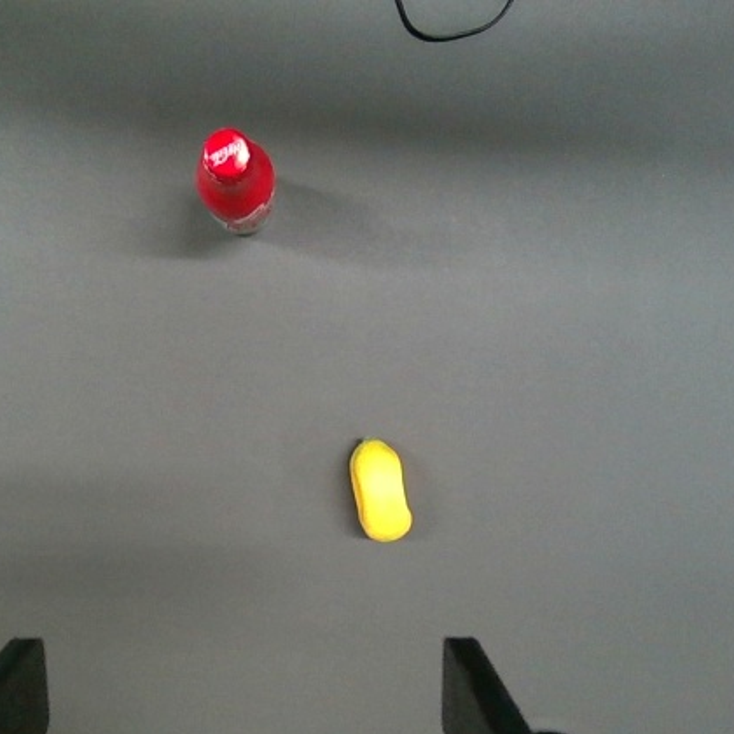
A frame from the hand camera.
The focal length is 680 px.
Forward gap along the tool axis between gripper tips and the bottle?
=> 23.8 centimeters.
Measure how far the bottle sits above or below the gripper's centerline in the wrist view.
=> Up: 16.0 centimeters.
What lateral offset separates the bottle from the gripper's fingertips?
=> Left: 1.7 centimeters.
